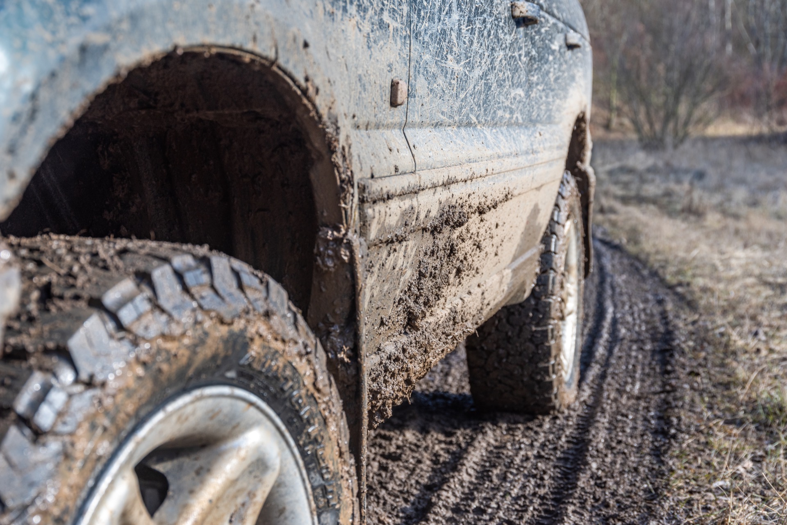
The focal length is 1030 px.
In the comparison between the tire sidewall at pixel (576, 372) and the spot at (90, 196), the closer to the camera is the spot at (90, 196).
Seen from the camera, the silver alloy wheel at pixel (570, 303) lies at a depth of 10.3 feet.
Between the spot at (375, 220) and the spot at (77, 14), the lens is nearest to the spot at (77, 14).
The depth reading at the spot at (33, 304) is 5.3 feet.
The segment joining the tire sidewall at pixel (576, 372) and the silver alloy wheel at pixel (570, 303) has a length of 0.8 feet.
